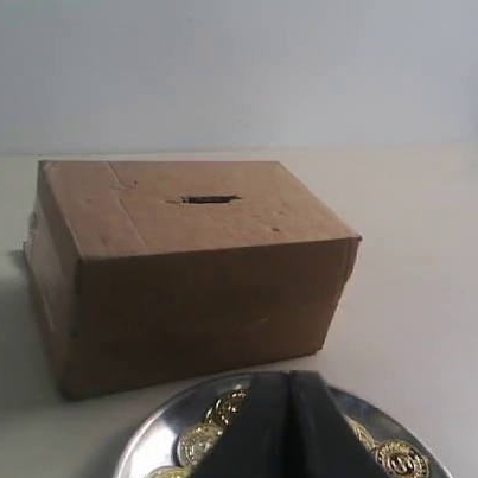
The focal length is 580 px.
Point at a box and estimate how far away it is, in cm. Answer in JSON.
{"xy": [174, 269], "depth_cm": 34.4}
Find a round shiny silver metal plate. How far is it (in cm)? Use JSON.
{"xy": [151, 450], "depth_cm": 33.3}
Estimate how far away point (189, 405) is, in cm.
36.5
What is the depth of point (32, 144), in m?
0.660
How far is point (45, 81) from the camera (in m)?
0.630
